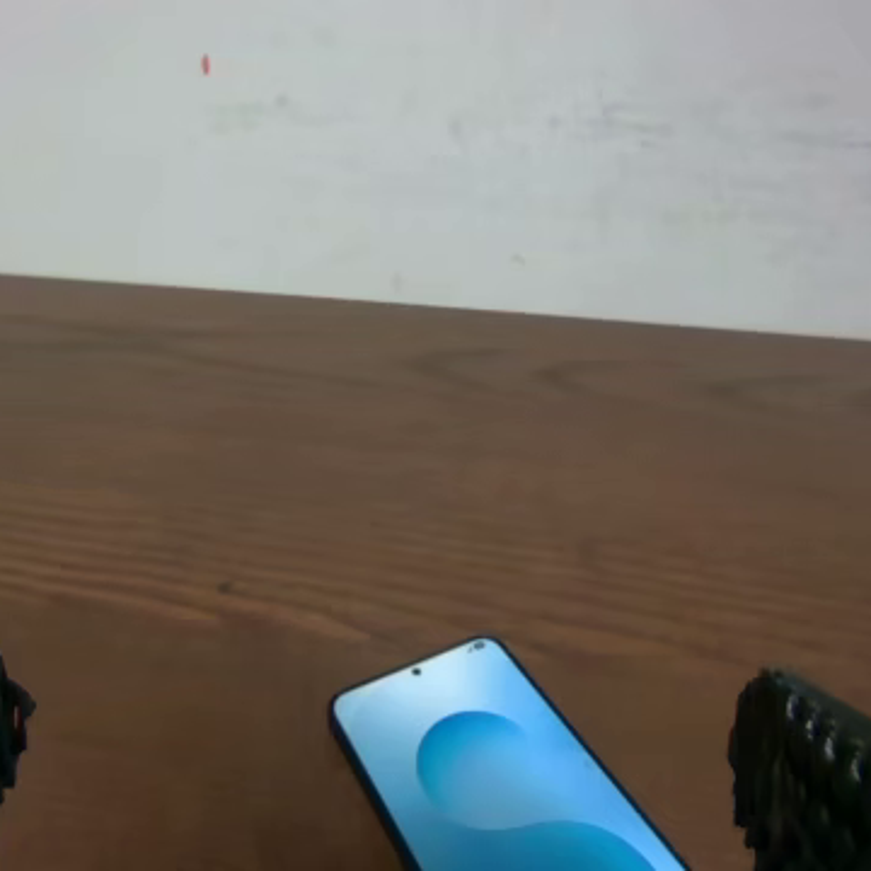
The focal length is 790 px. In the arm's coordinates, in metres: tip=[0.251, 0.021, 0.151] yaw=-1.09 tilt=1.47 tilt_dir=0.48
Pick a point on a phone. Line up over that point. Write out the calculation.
Phone: pixel (497, 794)
Where the gripper would land: below the picture
Gap right in the picture ≈ 0.046 m
Gap up in the picture ≈ 0.092 m
Picture right, in the arm's axes = (cos(yaw), sin(yaw)) = (cos(-1.09), sin(-1.09)) = (0.462, -0.887)
Picture up, in the arm's axes = (-sin(yaw), cos(yaw)) = (0.887, 0.462)
Move = gap right · picture right + gap up · picture up = 0.046 · (0.462, -0.887) + 0.092 · (0.887, 0.462) = (0.103, 0.002) m
Target = tip + move = (0.251, 0.021) + (0.103, 0.002) = (0.354, 0.023) m
Length of the move = √(0.103² + 0.002²) = 0.103 m
Lined up before the move (within 0.02 m)? 0.103 ≥ 0.02, so no
